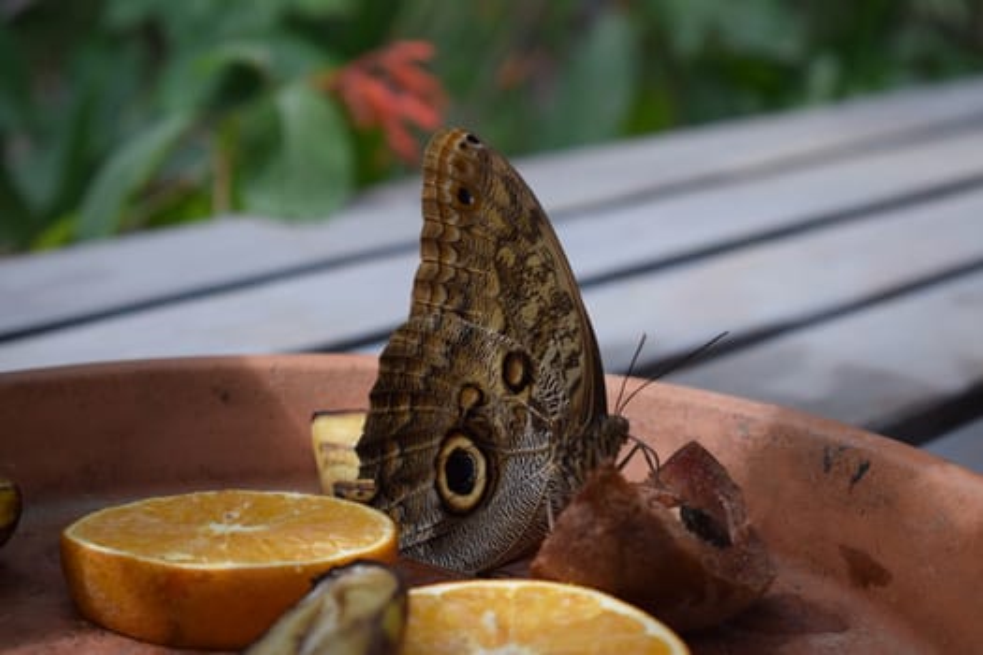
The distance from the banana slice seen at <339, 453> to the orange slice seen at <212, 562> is 0.064 metres.
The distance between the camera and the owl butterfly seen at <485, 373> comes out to 0.531 metres.
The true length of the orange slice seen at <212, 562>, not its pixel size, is 0.069 metres.
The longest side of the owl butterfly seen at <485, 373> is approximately 0.097 metres.
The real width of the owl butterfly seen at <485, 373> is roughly 0.051 metres.
